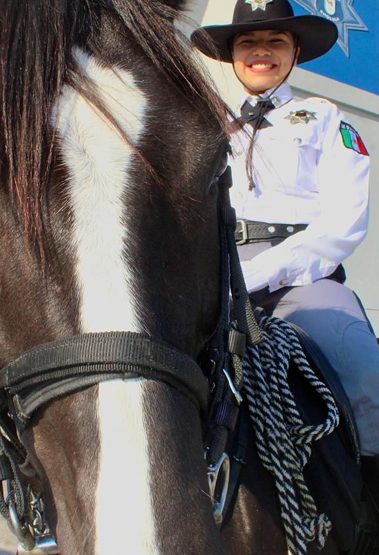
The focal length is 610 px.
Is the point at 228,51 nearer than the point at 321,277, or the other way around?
the point at 321,277

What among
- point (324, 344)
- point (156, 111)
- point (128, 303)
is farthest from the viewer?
point (324, 344)

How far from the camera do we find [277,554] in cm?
159

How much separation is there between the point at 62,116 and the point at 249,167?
1.10 m

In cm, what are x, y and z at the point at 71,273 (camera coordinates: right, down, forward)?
(-22, -1, 115)

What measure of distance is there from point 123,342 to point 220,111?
2.23ft

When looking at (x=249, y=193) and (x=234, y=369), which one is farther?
(x=249, y=193)

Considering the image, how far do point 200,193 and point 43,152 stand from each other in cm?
36

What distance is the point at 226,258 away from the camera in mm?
1538

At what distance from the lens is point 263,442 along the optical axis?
169cm

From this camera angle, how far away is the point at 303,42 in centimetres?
271

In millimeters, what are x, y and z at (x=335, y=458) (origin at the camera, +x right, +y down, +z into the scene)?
(456, 564, 1881)

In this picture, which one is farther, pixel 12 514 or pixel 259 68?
pixel 259 68

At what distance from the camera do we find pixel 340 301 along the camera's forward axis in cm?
223

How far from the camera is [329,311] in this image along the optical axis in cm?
218

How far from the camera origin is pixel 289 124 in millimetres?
2493

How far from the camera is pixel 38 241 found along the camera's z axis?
1.19 m

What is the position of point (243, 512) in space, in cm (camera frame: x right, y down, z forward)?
(15, 63, 160)

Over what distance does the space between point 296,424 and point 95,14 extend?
1204 millimetres

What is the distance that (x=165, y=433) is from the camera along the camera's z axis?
1048mm

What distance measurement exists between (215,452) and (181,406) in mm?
305

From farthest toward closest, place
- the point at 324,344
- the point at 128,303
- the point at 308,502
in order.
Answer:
the point at 324,344 → the point at 308,502 → the point at 128,303

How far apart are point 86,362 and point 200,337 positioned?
382 millimetres
